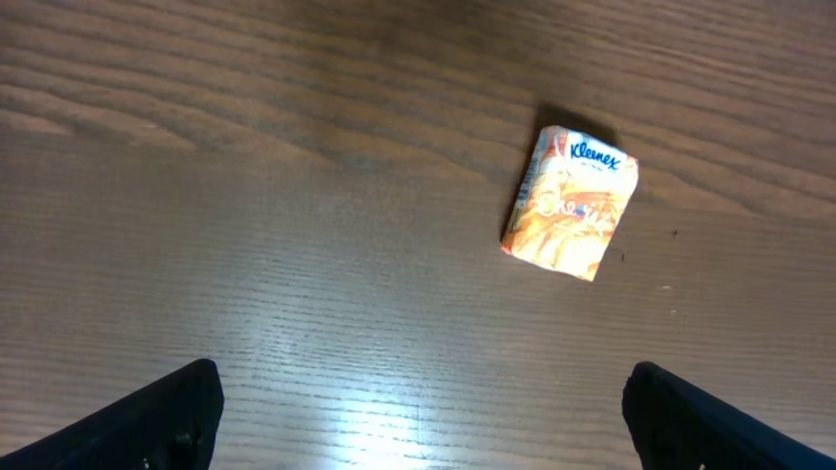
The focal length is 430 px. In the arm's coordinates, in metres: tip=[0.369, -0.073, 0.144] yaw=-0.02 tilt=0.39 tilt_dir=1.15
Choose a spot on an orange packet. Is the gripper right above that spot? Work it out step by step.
Orange packet: at (581, 175)
Where the gripper would land: (377, 267)
Error right in the picture ≈ 0.107 m
Error up in the picture ≈ 0.054 m
Picture right, in the arm's axes = (cos(yaw), sin(yaw)) = (cos(-0.02), sin(-0.02)) = (1.000, -0.020)
Picture up, in the arm's axes = (-sin(yaw), cos(yaw)) = (0.020, 1.000)
Move = error right · picture right + error up · picture up = 0.107 · (1.000, -0.020) + 0.054 · (0.020, 1.000) = (0.108, 0.052) m
Goal = tip + move = (0.369, -0.073) + (0.108, 0.052) = (0.477, -0.021) m
Length of the move = √(0.108² + 0.052²) = 0.120 m
Lined up (within 0.02 m)? 0.120 ≥ 0.02, so no
